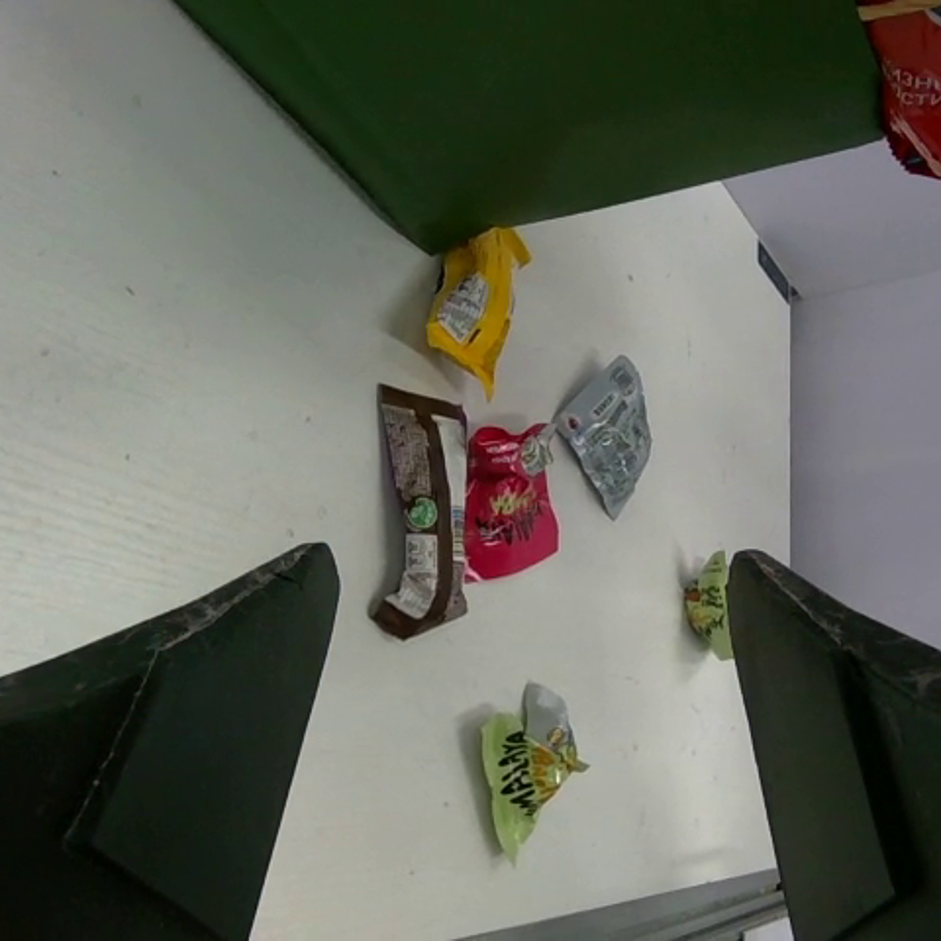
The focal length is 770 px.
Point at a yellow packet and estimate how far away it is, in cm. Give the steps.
Pixel: (473, 304)
Edge pixels: (435, 296), (511, 317)
Span in pixels = √((511 − 435)² + (317 − 296)²) = 79 px
Real span ≈ 4.4 cm
Distance from the camera = focal length × real span / span in pixels = 770 × 4.4 / 79 = 42.9 cm
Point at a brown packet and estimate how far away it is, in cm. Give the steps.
Pixel: (424, 430)
Edge pixels: (419, 632), (425, 397)
Span in pixels = √((425 − 419)² + (632 − 397)²) = 235 px
Real span ≈ 13.0 cm
Distance from the camera = focal length × real span / span in pixels = 770 × 13.0 / 235 = 42.6 cm
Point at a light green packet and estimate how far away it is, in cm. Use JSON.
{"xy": [528, 759], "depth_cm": 44.7}
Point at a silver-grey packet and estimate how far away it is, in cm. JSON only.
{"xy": [602, 422], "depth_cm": 55.2}
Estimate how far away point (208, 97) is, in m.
0.34
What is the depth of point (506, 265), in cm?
45.9
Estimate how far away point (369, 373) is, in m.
0.41
